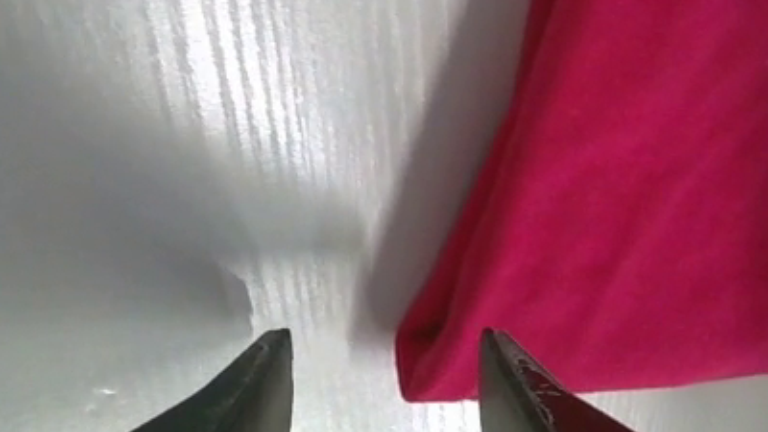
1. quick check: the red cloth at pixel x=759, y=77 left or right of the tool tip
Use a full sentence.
The red cloth at pixel x=759, y=77 is positioned to the gripper's right.
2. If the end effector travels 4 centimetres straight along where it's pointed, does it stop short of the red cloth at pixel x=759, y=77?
Yes.
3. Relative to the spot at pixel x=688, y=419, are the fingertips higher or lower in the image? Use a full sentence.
In the image, the fingertips appear higher than the spot at pixel x=688, y=419.
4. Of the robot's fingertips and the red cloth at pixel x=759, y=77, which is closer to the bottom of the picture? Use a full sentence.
The robot's fingertips are nearer the bottom of the picture than the red cloth at pixel x=759, y=77.
